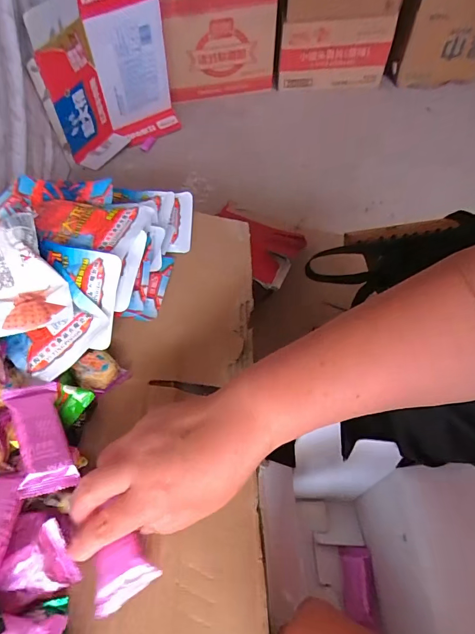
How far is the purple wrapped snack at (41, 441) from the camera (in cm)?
32.1
